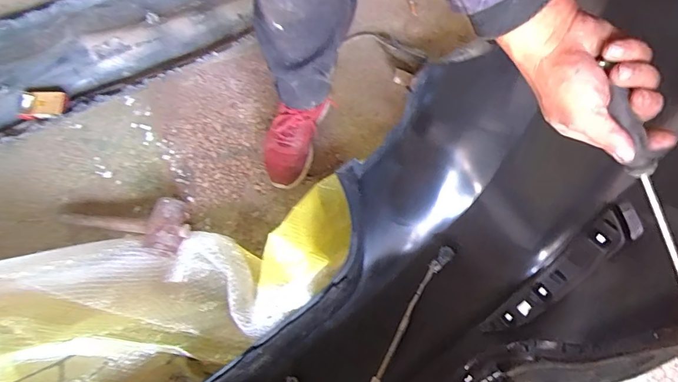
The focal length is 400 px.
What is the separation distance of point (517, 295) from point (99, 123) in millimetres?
981

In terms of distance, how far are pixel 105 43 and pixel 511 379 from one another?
111.2 cm

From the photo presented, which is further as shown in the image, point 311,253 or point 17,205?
point 17,205

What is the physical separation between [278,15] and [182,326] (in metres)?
0.585

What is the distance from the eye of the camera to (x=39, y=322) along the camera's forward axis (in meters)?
0.720

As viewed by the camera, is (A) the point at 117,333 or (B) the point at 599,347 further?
(A) the point at 117,333

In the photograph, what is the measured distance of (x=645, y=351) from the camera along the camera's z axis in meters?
0.472

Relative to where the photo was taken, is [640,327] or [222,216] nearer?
[640,327]

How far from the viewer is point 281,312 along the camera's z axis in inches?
27.34

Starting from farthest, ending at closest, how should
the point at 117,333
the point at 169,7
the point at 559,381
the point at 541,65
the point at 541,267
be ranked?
the point at 169,7
the point at 117,333
the point at 541,267
the point at 559,381
the point at 541,65

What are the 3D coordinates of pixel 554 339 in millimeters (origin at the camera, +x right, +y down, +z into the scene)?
(322, 221, 603)

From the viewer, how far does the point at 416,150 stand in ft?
2.605

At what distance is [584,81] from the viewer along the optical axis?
34.1 centimetres

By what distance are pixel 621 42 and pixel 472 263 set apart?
1.544 feet

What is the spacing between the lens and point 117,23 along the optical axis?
1.021m

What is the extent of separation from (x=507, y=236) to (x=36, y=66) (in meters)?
1.127

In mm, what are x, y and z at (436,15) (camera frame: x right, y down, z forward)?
(272, -488, 1127)

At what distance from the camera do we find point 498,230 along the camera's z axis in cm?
72.9

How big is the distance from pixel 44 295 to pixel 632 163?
913 millimetres

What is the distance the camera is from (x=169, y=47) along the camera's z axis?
101.2 cm

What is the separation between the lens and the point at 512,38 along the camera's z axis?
356 millimetres

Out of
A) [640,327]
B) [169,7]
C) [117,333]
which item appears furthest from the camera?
[169,7]

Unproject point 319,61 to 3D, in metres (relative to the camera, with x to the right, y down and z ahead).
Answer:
(-0.035, -0.234, 0.727)
